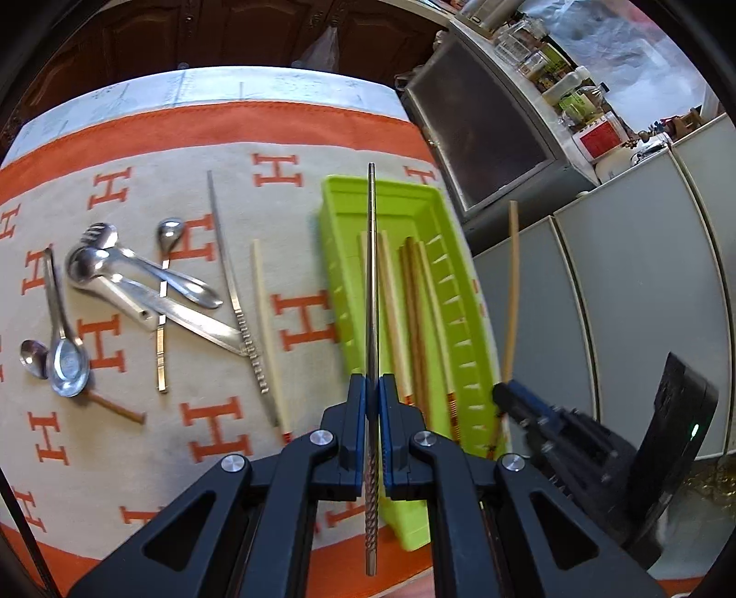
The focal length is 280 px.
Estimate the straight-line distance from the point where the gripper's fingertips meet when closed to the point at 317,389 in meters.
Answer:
0.09

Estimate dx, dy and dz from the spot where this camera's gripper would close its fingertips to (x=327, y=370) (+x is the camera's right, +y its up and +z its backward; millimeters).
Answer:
(-29, -10, -80)

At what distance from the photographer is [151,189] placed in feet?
0.59

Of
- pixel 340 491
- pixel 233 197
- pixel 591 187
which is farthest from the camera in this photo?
pixel 591 187

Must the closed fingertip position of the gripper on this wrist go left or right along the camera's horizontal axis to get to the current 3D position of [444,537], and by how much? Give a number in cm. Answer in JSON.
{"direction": "right", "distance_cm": 1.7}

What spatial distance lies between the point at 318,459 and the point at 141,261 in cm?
20.2

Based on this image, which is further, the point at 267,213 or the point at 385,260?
the point at 385,260

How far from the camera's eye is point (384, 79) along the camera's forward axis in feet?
2.44

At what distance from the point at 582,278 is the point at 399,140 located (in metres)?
0.43

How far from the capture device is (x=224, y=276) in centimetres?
19.5

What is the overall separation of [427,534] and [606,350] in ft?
1.60

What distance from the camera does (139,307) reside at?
157 millimetres

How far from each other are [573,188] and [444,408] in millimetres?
555

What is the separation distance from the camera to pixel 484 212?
2.018ft

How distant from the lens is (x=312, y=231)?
0.23m

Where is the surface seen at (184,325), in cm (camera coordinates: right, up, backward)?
(-13.0, -1.0, -17.3)

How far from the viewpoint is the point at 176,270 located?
0.18m

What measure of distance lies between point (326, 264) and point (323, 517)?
20.5 centimetres

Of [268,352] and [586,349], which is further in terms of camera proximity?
[586,349]

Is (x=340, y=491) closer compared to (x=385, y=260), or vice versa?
(x=340, y=491)

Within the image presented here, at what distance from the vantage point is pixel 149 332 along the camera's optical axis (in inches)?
6.34

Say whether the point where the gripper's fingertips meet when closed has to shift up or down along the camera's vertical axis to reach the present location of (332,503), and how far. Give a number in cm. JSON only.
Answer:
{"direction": "down", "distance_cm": 11.5}

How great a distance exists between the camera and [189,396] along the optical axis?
165 mm

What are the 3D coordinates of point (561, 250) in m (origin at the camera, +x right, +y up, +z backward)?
(0.396, 0.125, -0.466)

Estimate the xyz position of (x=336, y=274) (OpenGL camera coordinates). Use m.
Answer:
(-0.021, 0.027, -0.202)

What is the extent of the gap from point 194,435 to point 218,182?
0.21 m

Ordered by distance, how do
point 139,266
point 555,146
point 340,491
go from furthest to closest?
point 555,146
point 139,266
point 340,491
